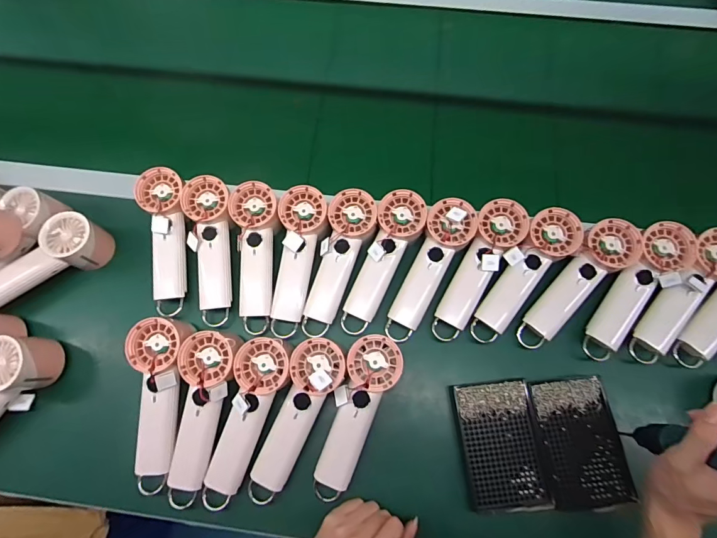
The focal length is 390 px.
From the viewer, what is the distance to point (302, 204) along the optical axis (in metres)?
0.518

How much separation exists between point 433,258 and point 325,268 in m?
0.141

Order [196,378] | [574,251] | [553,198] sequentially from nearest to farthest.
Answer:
[196,378]
[574,251]
[553,198]

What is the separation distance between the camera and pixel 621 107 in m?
0.843

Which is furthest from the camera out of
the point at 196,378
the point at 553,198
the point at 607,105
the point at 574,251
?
the point at 607,105

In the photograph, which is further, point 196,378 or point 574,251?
point 574,251

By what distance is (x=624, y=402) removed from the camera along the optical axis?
0.480 m

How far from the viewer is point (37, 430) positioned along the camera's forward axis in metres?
0.501

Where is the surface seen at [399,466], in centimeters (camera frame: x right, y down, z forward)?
(4.9, 23.4, 46.3)

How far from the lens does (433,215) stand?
1.668 feet

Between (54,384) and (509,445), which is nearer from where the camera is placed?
(509,445)

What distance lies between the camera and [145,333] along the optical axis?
1.519ft

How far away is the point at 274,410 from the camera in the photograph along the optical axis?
455 mm

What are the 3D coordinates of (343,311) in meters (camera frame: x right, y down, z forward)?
(-0.020, 0.055, 0.507)

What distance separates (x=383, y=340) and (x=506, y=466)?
0.202 meters

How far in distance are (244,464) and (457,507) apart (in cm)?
25.1

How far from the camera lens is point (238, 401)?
17.39 inches

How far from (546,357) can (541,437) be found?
3.66 inches

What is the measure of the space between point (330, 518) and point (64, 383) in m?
0.380

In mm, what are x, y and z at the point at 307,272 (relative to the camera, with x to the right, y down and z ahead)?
(-67, 5, 514)

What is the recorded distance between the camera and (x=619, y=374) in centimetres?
48.6

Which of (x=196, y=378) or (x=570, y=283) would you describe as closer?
(x=196, y=378)

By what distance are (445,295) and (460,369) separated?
0.312ft
